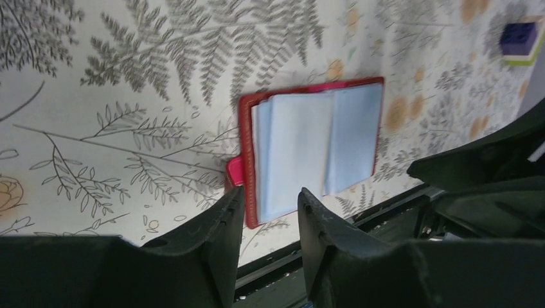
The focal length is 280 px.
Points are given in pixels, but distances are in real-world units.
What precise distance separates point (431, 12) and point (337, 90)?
15.9 centimetres

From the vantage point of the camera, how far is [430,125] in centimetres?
35.7

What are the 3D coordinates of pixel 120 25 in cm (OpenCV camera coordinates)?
(-7.3, -6.2, 13.0)

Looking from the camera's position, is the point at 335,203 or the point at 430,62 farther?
the point at 430,62

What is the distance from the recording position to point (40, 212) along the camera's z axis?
13.3cm

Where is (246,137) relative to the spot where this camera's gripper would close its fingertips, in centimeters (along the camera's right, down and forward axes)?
(-1.6, -3.2, 3.6)

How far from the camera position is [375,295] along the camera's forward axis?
44mm

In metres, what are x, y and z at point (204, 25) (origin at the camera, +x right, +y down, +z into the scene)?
(-0.039, -0.073, 0.152)

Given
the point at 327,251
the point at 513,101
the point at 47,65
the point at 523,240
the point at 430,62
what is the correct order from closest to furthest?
1. the point at 523,240
2. the point at 327,251
3. the point at 47,65
4. the point at 430,62
5. the point at 513,101

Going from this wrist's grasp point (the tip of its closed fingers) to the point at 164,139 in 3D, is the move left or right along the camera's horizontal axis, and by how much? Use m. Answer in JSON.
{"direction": "left", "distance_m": 0.060}

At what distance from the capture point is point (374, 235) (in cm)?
35.3

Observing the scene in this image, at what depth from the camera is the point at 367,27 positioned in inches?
9.11

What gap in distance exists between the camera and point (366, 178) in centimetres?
28.6

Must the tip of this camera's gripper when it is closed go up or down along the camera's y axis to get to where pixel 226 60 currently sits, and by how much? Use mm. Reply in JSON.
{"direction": "up", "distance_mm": 77}

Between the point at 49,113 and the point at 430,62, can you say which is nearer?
the point at 49,113

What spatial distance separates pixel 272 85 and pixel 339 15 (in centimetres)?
7.9

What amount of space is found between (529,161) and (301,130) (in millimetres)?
179

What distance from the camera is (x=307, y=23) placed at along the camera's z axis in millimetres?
194

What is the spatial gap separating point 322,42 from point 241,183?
0.399 feet

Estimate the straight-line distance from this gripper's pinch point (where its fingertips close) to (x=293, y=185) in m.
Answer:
0.07

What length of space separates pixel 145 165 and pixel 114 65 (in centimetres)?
5.5

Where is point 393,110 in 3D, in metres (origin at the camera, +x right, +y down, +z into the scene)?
(0.127, -0.050, 0.293)

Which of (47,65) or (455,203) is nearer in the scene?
(47,65)

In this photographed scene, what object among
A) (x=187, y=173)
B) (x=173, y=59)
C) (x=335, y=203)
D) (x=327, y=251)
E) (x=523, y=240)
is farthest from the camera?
(x=335, y=203)

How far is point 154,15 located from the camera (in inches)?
5.39

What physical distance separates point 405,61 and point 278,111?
171 millimetres

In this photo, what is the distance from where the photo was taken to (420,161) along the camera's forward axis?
0.22 m
